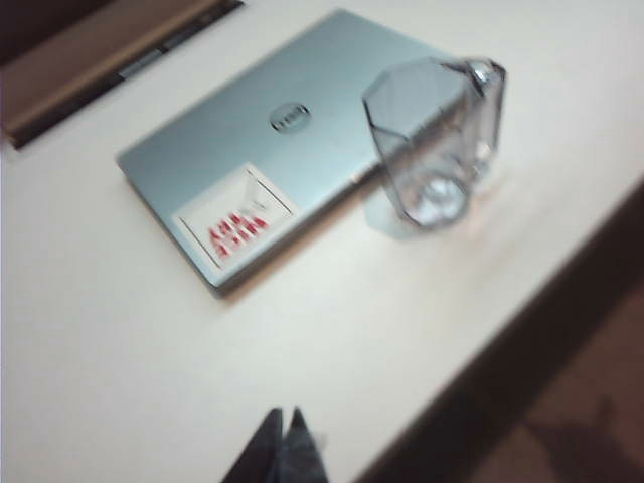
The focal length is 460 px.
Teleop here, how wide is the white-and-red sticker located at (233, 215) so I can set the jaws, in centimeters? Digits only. 8.5
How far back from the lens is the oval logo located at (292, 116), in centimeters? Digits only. 46.0
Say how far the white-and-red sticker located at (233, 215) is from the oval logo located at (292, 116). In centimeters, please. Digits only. 12.9
